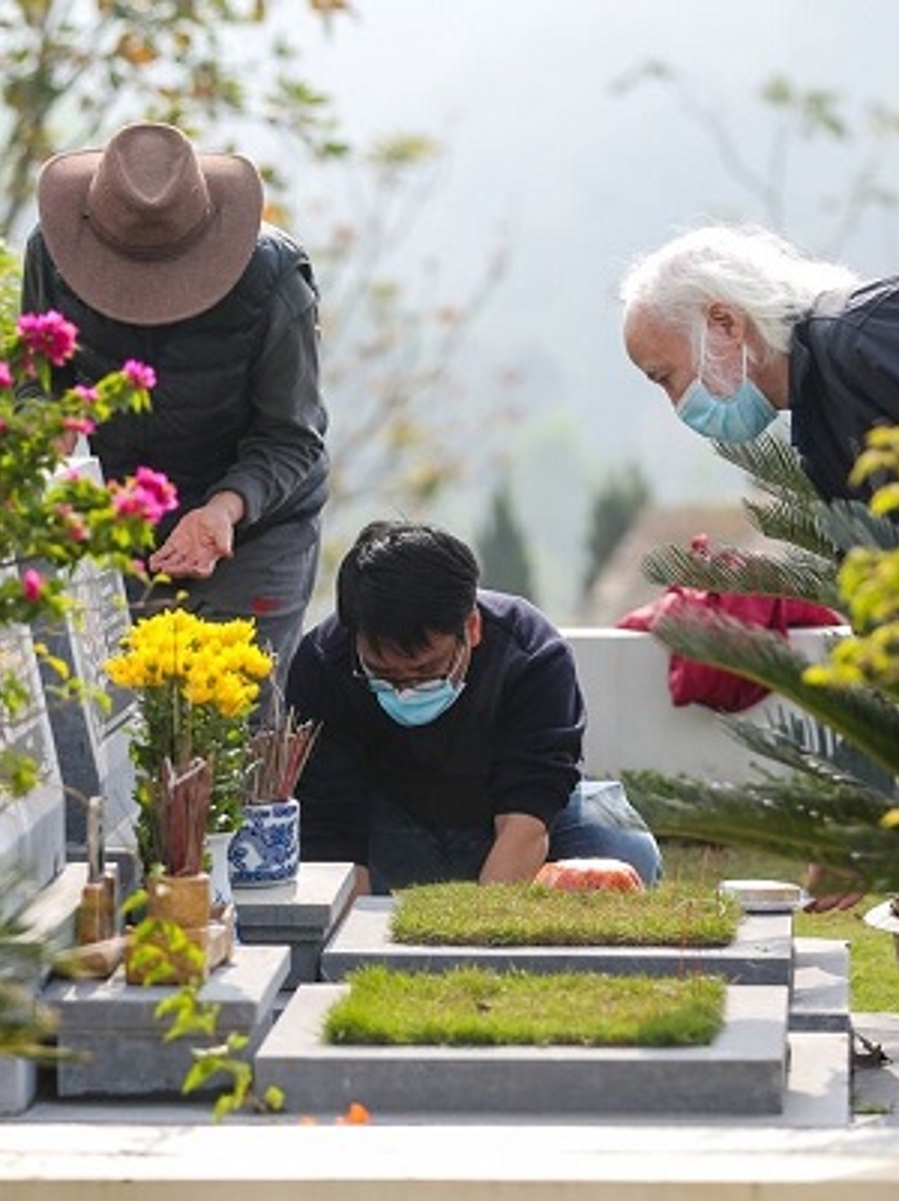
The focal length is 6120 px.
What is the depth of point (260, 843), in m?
12.852
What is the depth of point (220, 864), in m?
12.055
